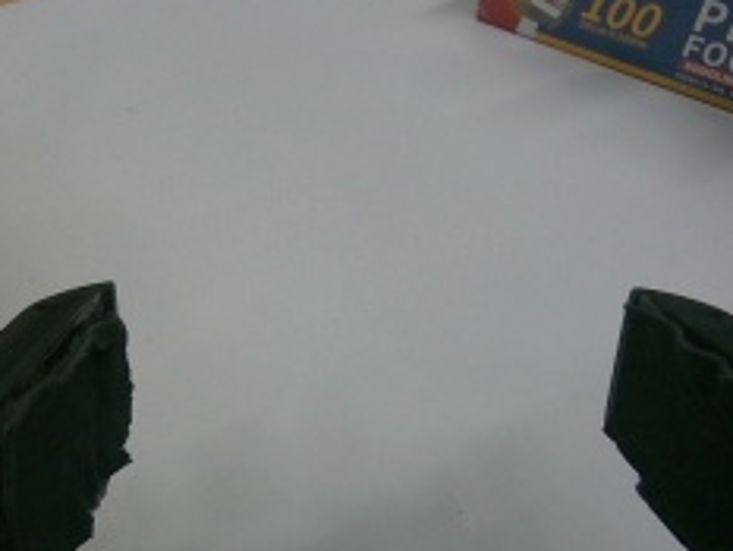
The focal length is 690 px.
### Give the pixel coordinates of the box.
(725, 39)

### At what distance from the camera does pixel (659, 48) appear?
Depth: 33.1 cm.

